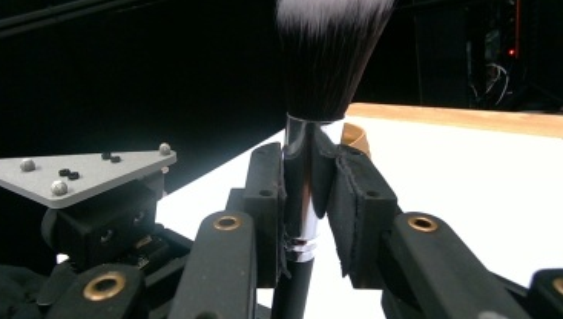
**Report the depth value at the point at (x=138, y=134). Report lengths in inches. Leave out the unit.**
39

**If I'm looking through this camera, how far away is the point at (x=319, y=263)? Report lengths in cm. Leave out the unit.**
30

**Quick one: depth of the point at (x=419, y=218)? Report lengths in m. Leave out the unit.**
0.07

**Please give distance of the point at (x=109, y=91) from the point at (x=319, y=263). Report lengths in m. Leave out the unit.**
0.86

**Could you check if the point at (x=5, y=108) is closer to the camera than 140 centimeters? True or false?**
True.

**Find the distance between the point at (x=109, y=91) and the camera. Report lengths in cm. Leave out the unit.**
92

